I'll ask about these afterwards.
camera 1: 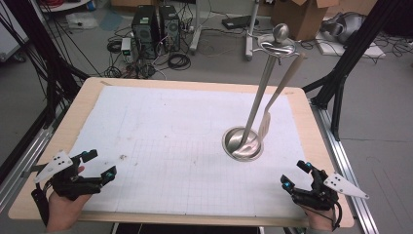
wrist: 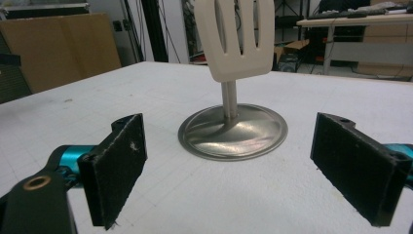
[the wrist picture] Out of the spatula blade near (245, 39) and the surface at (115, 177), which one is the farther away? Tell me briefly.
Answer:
That's the spatula blade near (245, 39).
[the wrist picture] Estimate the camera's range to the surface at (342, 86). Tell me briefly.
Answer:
0.375 meters or so.
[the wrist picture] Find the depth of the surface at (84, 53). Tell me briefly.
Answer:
Looks like 1.850 meters.
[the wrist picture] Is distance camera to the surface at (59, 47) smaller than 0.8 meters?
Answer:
no
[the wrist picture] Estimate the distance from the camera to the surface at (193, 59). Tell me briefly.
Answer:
3.035 meters.
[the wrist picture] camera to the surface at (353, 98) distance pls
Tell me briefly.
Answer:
Roughly 0.324 meters from the viewpoint.
